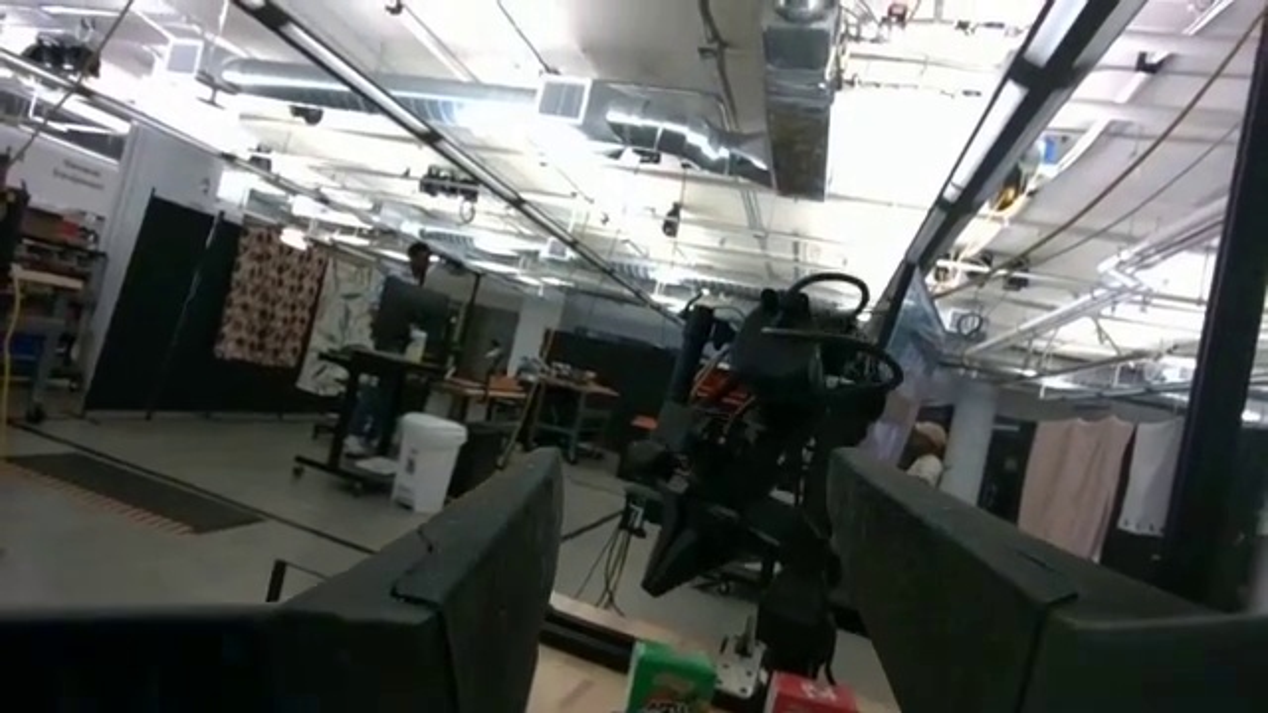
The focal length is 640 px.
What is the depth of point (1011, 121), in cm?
216.2
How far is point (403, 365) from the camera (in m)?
4.481
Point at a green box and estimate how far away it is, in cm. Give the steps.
Location: (670, 674)
Edge pixels: (629, 677), (714, 677)
Size in the image = 714 − 629 = 85 px
True size ≈ 7.6 cm
Depth = focal length × true size ÷ size in the image = 640 × 7.6 ÷ 85 = 57.2 cm
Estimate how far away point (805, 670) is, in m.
0.744
